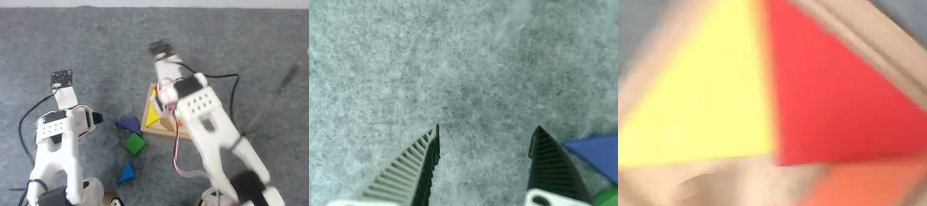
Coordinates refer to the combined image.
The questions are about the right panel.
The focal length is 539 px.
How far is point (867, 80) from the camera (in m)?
0.195
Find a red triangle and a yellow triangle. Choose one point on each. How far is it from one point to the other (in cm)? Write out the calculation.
Red triangle: at (831, 98), depth ≈ 19.6 cm
Yellow triangle: at (701, 98), depth ≈ 20.1 cm
Offset across the image ≈ 4.8 cm
Depth offset = 20.1 - 19.6 = 0.5 cm
Total distance = √(offset across the image² + depth offset²) = √(4.8² + 0.5²) = 4.8 cm
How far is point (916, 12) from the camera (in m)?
0.199
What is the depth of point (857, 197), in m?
0.204
